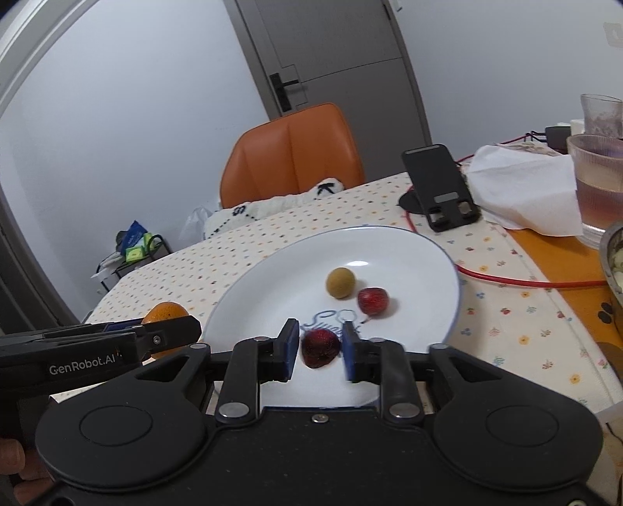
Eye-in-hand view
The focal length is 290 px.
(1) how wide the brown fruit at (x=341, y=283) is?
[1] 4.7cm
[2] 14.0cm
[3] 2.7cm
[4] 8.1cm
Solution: 3
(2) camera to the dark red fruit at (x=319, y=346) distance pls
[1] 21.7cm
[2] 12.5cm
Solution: 2
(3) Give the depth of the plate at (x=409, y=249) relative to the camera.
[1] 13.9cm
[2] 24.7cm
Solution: 2
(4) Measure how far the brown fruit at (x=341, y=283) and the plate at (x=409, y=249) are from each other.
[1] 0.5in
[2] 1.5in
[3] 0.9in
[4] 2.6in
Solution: 4
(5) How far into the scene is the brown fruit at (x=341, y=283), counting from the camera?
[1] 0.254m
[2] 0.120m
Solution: 1
